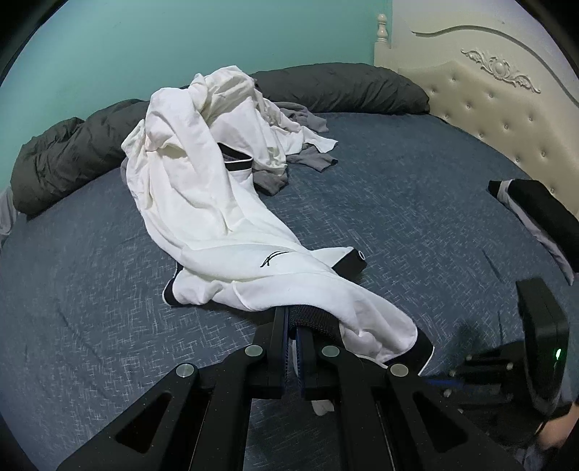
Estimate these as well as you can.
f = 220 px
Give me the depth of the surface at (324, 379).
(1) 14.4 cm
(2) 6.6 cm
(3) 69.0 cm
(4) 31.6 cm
(2)
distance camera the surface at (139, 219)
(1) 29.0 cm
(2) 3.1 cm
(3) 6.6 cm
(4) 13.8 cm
(1)
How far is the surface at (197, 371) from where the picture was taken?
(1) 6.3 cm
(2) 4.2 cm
(1)
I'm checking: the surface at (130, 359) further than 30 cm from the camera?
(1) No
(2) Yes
(1)
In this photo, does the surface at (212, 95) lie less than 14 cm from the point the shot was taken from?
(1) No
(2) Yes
(1)
